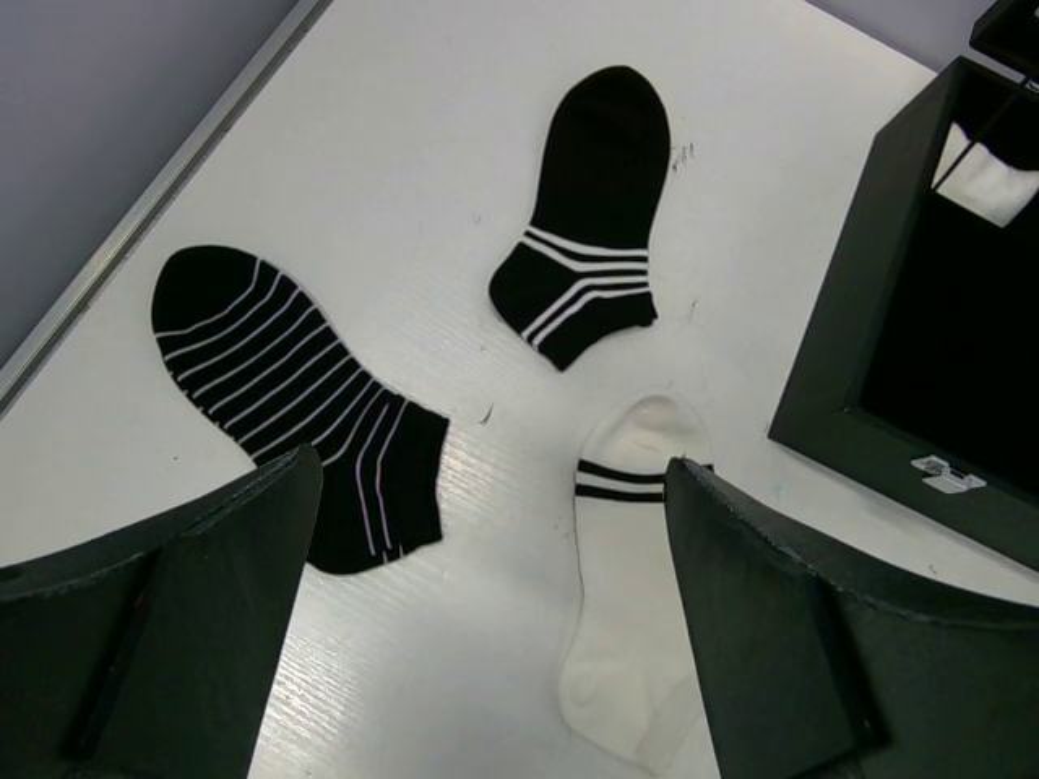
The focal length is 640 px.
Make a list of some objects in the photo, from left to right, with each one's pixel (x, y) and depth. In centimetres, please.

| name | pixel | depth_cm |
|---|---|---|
| black striped sock | [249, 346] | 34.7 |
| black striped sock | [577, 276] | 38.1 |
| white sock | [627, 685] | 33.0 |
| black box | [914, 378] | 36.2 |
| white sock | [991, 189] | 38.9 |

